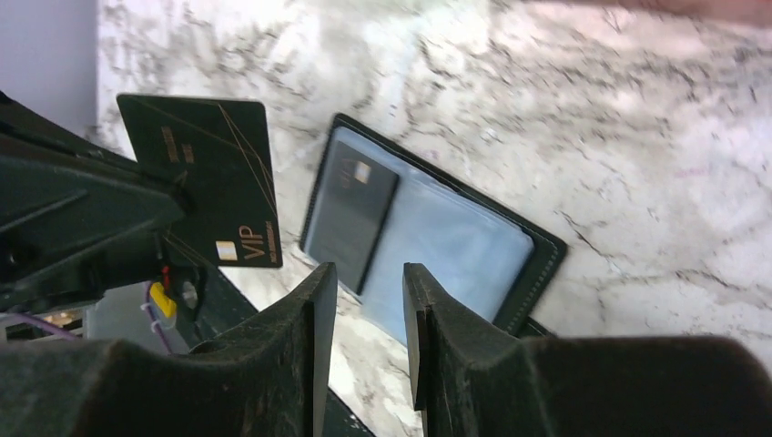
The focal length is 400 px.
Question: If you had to nudge the black card at (199, 137) out of the gripper's reach, which direction, right or left, in the camera frame would you nudge it?
Answer: left

Question: Which side of the wallet at (395, 214), left or right from the camera's view, can a gripper come in from sideways with no risk of bumping the black card at (199, 137)?
Answer: right

Question: If a cord tied at the lens exactly reached the black card at (199, 137), would it be too short for the wallet at (395, 214)?
Answer: yes

